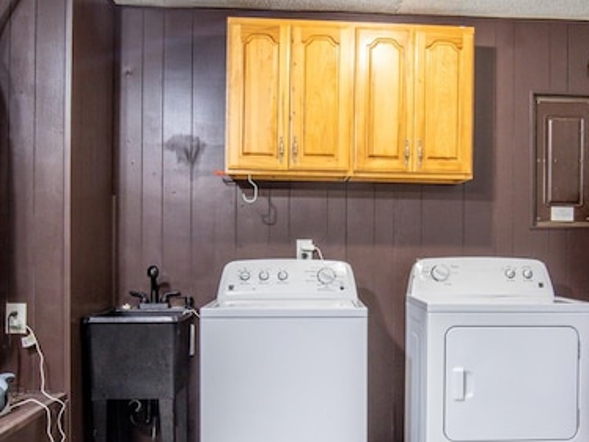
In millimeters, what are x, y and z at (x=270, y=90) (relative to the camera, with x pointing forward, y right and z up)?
(3049, -105, 618)

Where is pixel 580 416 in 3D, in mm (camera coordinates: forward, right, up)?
(2497, 1204, -824)

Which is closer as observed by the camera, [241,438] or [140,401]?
[241,438]

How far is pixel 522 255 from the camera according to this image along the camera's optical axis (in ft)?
10.7

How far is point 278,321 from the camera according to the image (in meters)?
2.51

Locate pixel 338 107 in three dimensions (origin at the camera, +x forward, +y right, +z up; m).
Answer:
(3.04, 0.22, 0.54)

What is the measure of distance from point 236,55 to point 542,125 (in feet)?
5.44

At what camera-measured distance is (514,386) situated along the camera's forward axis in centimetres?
250

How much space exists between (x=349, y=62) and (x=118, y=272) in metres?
1.58

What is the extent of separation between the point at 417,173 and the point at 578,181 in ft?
3.22

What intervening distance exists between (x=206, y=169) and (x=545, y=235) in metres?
1.85

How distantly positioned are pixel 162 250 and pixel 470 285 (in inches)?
62.3

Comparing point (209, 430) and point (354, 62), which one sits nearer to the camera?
point (209, 430)

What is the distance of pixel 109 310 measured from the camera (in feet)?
10.6

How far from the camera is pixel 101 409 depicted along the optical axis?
9.29 ft

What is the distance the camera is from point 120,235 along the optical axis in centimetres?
335

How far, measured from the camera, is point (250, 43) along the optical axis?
3068 mm

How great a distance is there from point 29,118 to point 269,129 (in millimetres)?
1008

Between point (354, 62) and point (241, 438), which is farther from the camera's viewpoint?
point (354, 62)

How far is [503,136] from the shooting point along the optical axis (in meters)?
3.32

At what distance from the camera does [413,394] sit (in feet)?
9.25
